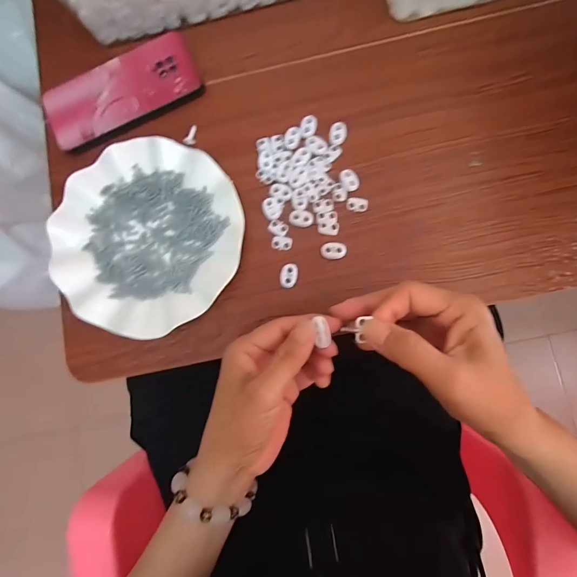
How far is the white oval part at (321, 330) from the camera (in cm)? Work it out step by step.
Edge pixels: (320, 315), (324, 348)
Actual size ≈ 2.3 cm
Apparent size = √((324 − 320)² + (348 − 315)²) = 33 px
Focal length ≈ 330 px
Distance = focal length × actual size ÷ apparent size = 330 × 2.3 ÷ 33 = 23.0 cm
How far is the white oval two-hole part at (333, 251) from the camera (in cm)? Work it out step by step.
Edge pixels: (320, 251), (347, 251)
Actual size ≈ 2.6 cm
Apparent size = 347 − 320 = 27 px
Distance = focal length × actual size ÷ apparent size = 330 × 2.6 ÷ 27 = 31.8 cm
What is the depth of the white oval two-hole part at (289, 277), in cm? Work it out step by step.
Edge pixels: (289, 263), (289, 288)
Actual size ≈ 2.4 cm
Apparent size = 288 − 263 = 25 px
Distance = focal length × actual size ÷ apparent size = 330 × 2.4 ÷ 25 = 31.7 cm
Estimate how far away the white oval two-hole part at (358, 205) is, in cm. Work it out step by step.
Edge pixels: (345, 204), (368, 204)
Actual size ≈ 2.2 cm
Apparent size = 368 − 345 = 23 px
Distance = focal length × actual size ÷ apparent size = 330 × 2.2 ÷ 23 = 31.6 cm
